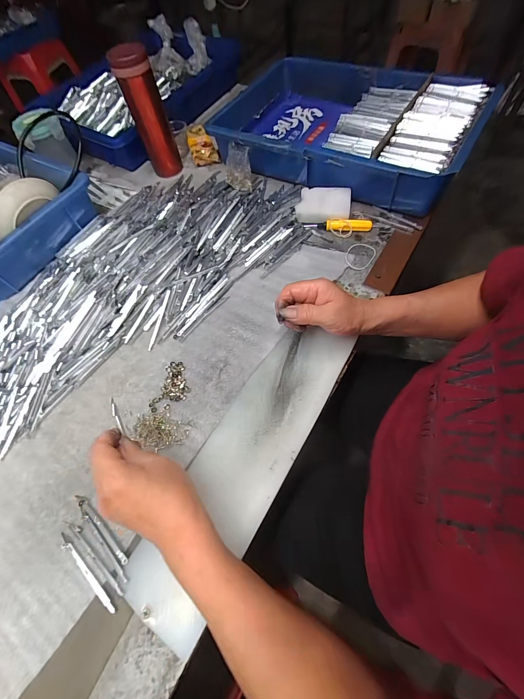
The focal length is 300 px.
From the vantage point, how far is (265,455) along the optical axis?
32.4 cm

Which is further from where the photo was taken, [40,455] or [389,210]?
[389,210]

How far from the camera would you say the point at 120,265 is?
1.430 feet

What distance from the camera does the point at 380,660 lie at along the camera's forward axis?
26.9 cm

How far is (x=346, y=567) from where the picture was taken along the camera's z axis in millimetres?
340

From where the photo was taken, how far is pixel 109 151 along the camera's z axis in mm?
569

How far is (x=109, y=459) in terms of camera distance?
0.818ft

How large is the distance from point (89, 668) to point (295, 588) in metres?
0.197

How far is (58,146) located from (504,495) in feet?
2.594

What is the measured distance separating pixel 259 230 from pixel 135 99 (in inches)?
11.79

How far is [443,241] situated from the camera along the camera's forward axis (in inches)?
43.78

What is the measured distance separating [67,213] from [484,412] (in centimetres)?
61.6

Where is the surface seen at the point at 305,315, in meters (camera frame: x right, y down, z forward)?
(0.047, -0.038, 0.319)

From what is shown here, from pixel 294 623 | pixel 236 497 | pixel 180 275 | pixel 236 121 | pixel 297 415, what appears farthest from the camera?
pixel 236 121

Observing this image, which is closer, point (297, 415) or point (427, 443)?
point (427, 443)

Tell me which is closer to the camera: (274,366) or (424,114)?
(274,366)

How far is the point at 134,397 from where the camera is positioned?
380 millimetres

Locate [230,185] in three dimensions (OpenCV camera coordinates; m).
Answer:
(-0.057, -0.298, 0.532)

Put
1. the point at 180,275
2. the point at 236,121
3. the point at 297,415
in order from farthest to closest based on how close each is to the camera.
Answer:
the point at 236,121 > the point at 180,275 > the point at 297,415

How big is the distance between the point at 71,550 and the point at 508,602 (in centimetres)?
36.0

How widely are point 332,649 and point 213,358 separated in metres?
0.290

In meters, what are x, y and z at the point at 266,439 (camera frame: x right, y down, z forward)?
(0.005, 0.098, 0.331)

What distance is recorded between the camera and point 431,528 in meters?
0.238
